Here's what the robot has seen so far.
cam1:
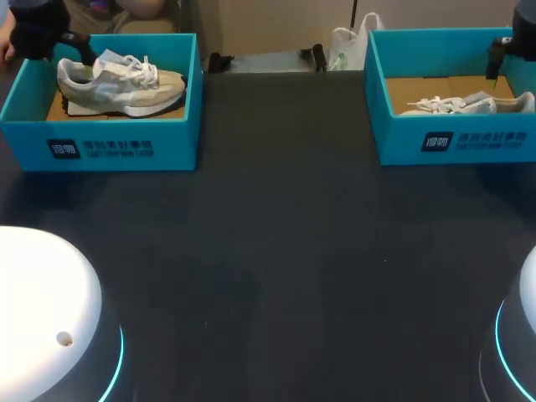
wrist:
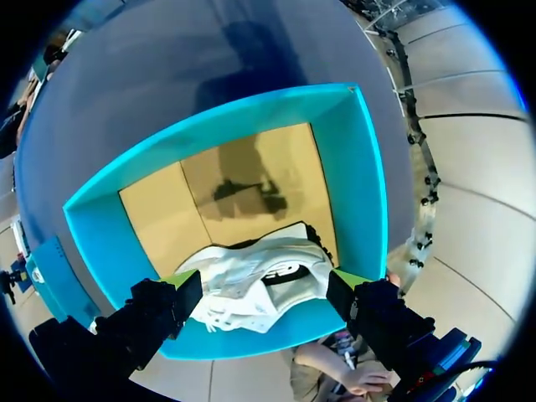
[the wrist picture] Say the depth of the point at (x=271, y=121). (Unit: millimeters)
approximately 198 mm
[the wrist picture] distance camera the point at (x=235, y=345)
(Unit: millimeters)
approximately 206 mm
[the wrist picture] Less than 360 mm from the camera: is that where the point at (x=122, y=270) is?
yes
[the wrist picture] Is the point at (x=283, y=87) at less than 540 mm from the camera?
yes
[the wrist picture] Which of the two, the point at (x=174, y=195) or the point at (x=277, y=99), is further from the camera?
the point at (x=174, y=195)
